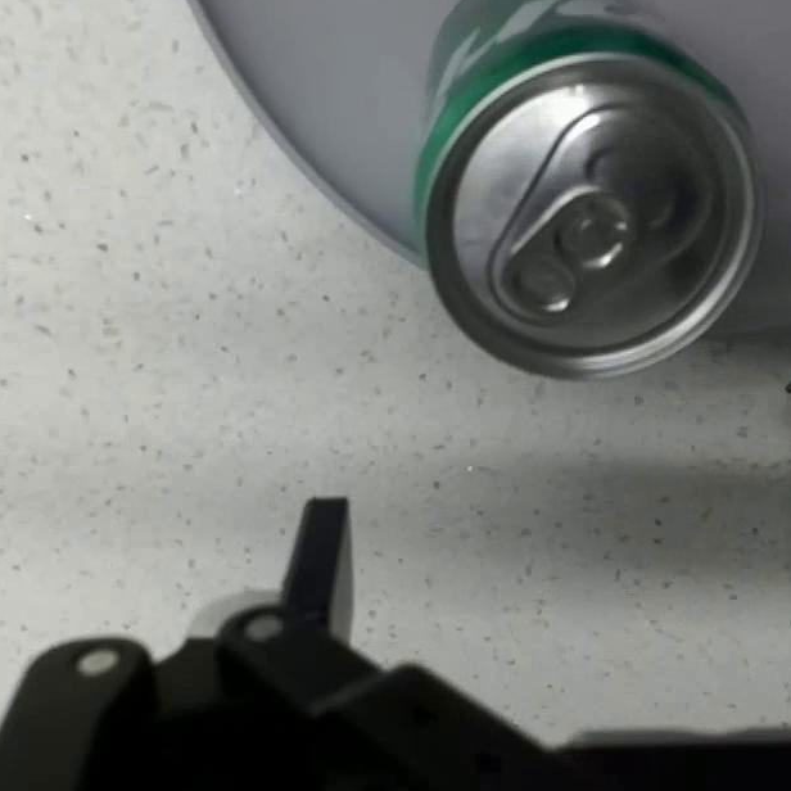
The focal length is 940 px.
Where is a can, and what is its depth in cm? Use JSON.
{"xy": [587, 186], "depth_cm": 14.4}
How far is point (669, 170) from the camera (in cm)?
14.2
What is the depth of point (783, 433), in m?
0.289
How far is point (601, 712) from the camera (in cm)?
34.5
